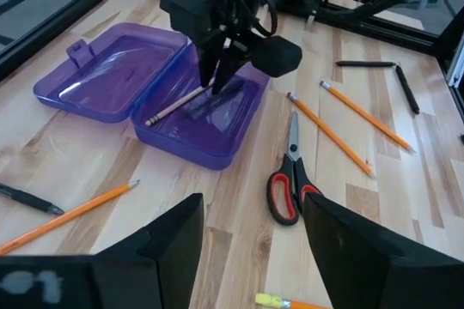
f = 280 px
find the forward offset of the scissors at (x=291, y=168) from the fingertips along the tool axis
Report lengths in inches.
9.5 inches.
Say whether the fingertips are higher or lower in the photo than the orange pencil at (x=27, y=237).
Higher.
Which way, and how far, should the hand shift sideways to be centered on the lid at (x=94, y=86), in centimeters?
Left by 20.8 centimeters.
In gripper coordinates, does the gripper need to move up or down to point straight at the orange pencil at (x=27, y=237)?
Down.
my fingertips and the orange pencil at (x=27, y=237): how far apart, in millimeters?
261 millimeters.
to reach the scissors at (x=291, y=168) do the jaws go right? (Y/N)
Y.
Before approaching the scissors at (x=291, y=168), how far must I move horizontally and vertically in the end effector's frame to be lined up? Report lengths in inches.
Right by 2.7 inches and down by 3.3 inches.
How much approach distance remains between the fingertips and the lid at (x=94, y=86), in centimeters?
31.4 centimeters.
